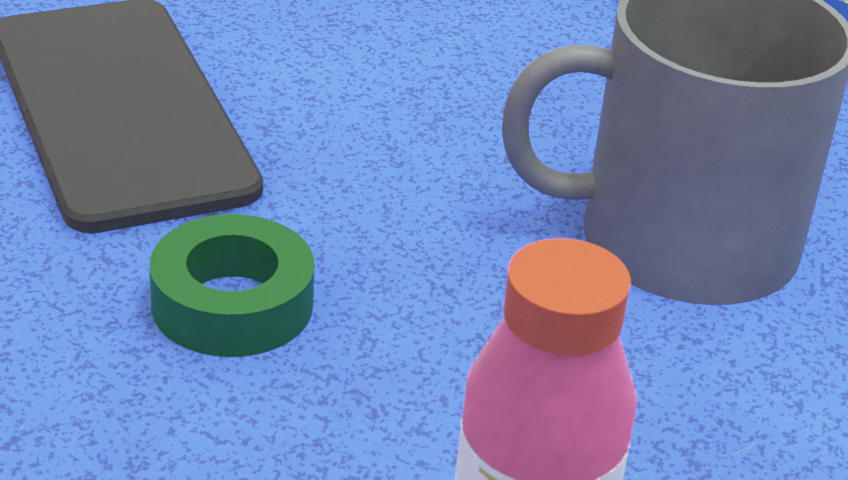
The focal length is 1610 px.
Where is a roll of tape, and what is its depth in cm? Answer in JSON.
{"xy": [232, 312], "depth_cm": 53.8}
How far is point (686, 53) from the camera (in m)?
0.619
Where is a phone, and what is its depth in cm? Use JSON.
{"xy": [123, 117], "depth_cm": 64.9}
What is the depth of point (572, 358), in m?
0.392
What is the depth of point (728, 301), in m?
0.589
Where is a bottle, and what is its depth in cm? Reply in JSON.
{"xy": [553, 372], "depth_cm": 39.3}
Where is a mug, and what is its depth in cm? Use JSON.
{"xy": [700, 141], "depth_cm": 55.0}
